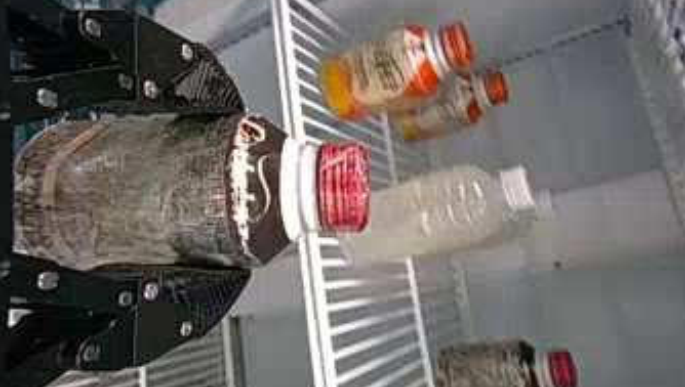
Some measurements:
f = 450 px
Query: I'm trying to figure out if the red-capped bottle at 150,189 or point 169,324 is closer to the camera. Which?
Result: point 169,324
Query: how far away is point 355,50 from the camera in this shot
(in millimeters) Roughly is fine.
Result: 383mm
Query: What's the z-distance of point 13,271 from the camera, in millimeters? Roughly is fine.
Result: 93mm
Query: Find the distance between point 331,187 and the camera. (in millimeters) Roughly is fine.
Result: 181mm
Query: What's nearer the camera in this picture, point 542,234 or point 269,336?
Result: point 542,234
Query: Measure the straight-line distance from point 13,271 to the red-capped bottle at 150,189. (in millimeters) Roughly is fine.
Result: 81mm
